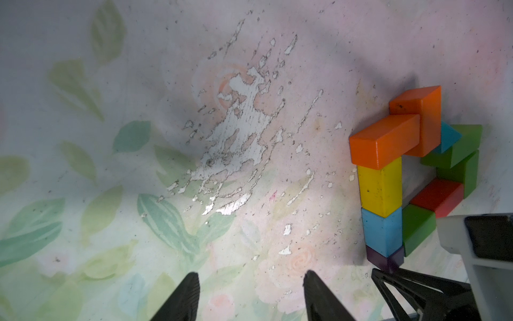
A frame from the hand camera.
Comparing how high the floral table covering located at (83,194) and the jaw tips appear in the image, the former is higher.
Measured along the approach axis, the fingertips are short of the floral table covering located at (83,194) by 1.2 inches.
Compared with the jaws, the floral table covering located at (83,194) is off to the left.
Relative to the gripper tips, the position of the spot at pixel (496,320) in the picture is lower.
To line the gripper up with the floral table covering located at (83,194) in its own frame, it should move 4.1 inches to the left and 0.9 inches up.
